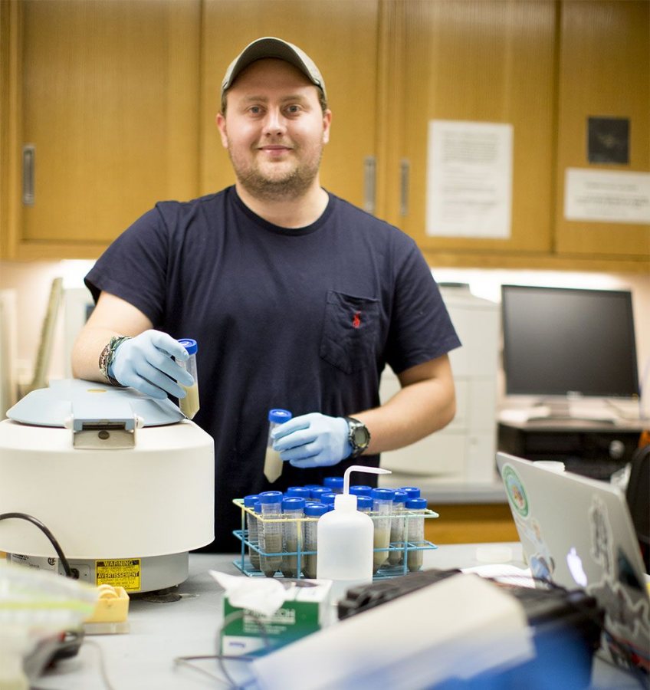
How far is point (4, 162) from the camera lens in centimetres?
267

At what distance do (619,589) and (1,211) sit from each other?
2.32m

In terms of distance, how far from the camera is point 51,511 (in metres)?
1.06

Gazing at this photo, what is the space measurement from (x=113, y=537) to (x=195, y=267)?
76cm

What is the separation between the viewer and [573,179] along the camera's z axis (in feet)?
9.89

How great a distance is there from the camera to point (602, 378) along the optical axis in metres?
3.01

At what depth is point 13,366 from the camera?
2697 millimetres

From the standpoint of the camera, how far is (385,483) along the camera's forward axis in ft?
8.64

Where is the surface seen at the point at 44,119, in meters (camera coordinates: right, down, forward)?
(-0.87, -0.70, 2.70)

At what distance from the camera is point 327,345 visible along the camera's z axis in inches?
67.4

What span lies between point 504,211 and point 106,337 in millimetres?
1802

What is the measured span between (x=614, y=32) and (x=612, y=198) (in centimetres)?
57

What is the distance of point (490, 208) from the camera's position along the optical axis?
2.96 metres

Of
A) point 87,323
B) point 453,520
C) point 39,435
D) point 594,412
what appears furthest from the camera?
point 594,412

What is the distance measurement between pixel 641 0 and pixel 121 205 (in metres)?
1.92

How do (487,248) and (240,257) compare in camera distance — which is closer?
(240,257)

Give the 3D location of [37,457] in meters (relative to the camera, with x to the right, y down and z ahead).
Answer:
(-0.35, 0.14, 1.06)

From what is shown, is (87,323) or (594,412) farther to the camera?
(594,412)

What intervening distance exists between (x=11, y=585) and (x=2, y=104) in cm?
220

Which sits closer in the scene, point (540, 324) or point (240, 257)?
point (240, 257)

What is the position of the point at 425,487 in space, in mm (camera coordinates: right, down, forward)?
(305, 430, 2646)

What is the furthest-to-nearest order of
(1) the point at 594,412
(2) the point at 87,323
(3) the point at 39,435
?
(1) the point at 594,412 > (2) the point at 87,323 > (3) the point at 39,435

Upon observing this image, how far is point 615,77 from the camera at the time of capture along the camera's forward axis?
9.96 ft
